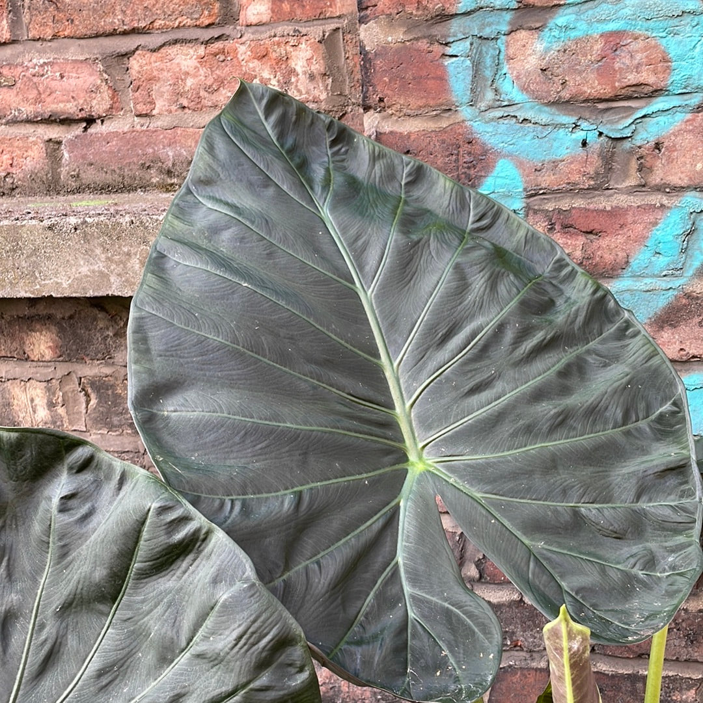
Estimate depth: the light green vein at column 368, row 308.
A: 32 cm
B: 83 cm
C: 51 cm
B
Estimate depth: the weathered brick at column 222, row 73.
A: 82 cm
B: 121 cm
B
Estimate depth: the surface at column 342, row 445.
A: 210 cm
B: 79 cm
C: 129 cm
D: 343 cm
B
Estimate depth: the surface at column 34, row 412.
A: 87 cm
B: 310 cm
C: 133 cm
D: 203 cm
C
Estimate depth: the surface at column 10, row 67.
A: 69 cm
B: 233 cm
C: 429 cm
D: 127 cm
D
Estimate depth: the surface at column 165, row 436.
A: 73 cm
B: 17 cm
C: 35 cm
A
